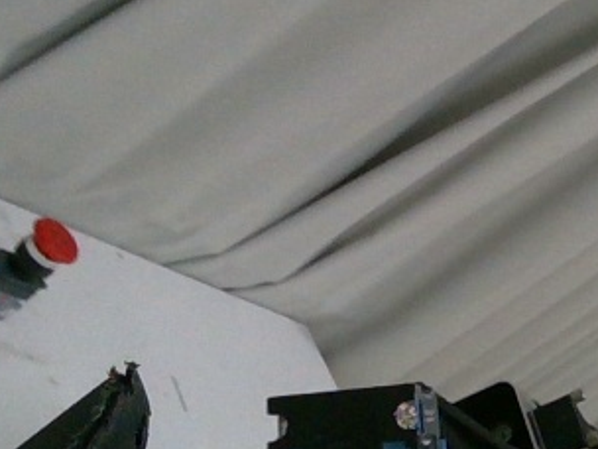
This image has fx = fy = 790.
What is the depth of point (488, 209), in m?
1.030
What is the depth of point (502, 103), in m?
0.823
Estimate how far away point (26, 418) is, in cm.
52.1
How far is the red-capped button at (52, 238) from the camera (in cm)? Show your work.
Actual size: about 3.6 cm
Opposite edges: (35, 222), (73, 259)
Apparent size = sqrt((73 - 35)^2 + (259 - 222)^2) = 53 px
Distance = focal length * actual size / apparent size = 790 * 3.6 / 53 = 53.7 cm
